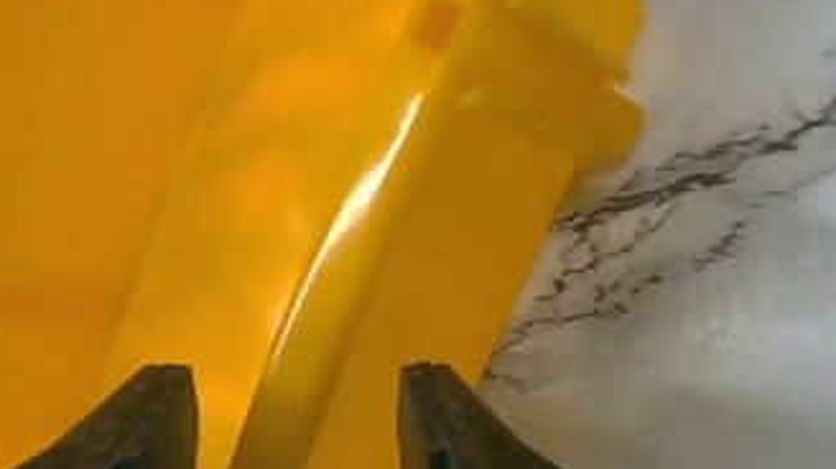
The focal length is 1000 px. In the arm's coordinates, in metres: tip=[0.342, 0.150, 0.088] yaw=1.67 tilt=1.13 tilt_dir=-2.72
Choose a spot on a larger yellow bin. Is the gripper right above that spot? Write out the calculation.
Larger yellow bin: at (263, 75)
Spot straight below the gripper: (294, 390)
Error right in the picture: about -0.057 m
Error up in the picture: about 0.080 m
Picture right, in the arm's axes = (cos(yaw), sin(yaw)) = (cos(1.67), sin(1.67)) = (-0.099, 0.995)
Picture up, in the arm's axes = (-sin(yaw), cos(yaw)) = (-0.995, -0.099)
Move = error right * picture right + error up * picture up = -0.057 * (-0.099, 0.995) + 0.080 * (-0.995, -0.099) = (-0.074, -0.065) m
Goal = tip + move = (0.342, 0.150) + (-0.074, -0.065) = (0.268, 0.085) m
Distance to move = sqrt((-0.074)^2 + (-0.065)^2) = 0.098 m
Lined up (within 0.02 m)? 0.098 >= 0.02, so no
